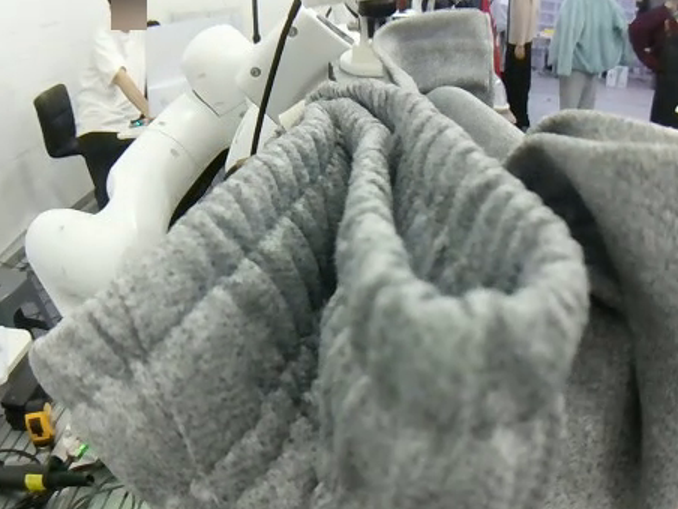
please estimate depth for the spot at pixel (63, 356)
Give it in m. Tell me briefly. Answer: It's roughly 0.08 metres from the lens.
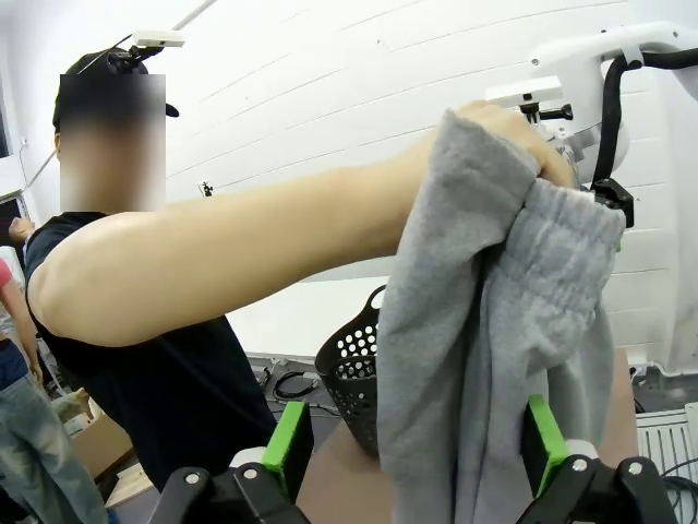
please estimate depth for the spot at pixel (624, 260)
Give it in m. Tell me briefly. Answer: It's roughly 1.26 metres from the lens.
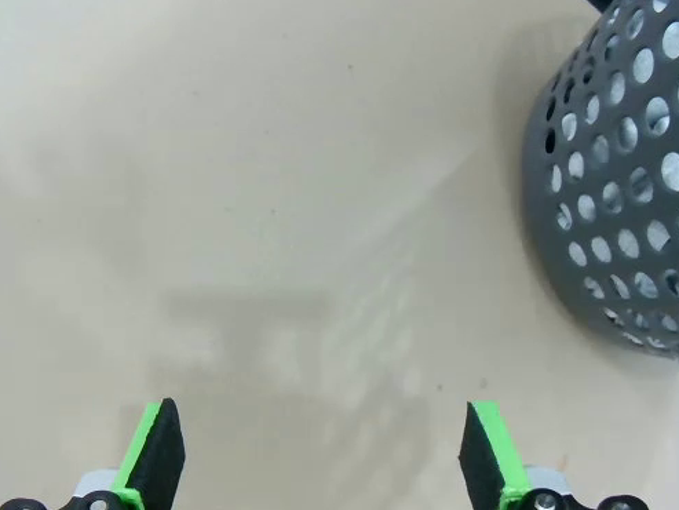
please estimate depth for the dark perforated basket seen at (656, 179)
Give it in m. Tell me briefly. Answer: It's roughly 0.16 metres from the lens.
